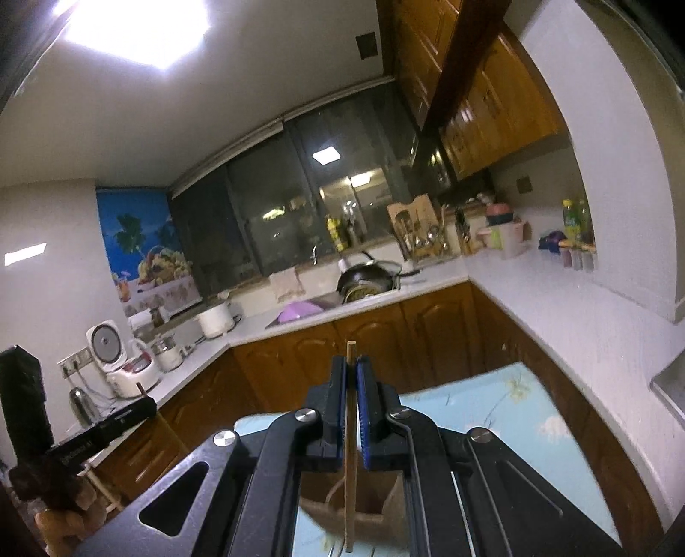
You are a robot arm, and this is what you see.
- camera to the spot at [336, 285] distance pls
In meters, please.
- 1.849 meters
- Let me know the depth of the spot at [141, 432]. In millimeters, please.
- 743 millimeters
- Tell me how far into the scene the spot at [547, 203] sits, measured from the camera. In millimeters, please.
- 1001 millimeters
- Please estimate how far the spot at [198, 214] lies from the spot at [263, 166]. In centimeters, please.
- 78.9 centimeters
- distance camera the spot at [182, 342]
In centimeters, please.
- 163.2 centimeters
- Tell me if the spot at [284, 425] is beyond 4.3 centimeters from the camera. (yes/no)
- yes
